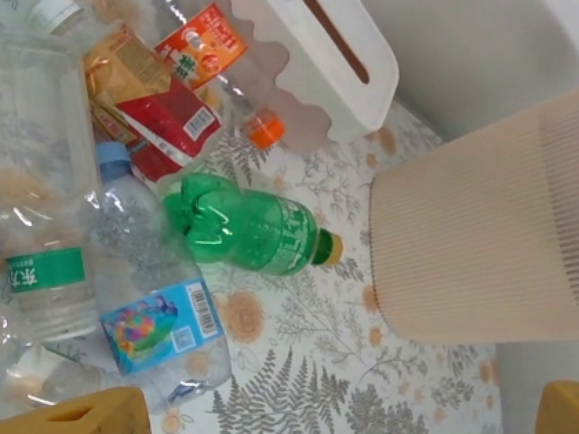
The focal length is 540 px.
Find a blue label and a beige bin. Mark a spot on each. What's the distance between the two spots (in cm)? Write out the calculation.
Blue label: pixel (164, 325), depth ≈ 30.0 cm
Beige bin: pixel (520, 233), depth ≈ 47.1 cm
Offset across the image ≈ 26.0 cm
Depth offset = 47.1 − 30.0 = 17.1 cm
Distance = √(offset across the image² + depth offset²) = √(26.0² + 17.1²) = 31.1 cm
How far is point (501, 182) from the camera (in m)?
0.495
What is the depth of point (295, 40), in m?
0.421
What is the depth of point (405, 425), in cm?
55.8
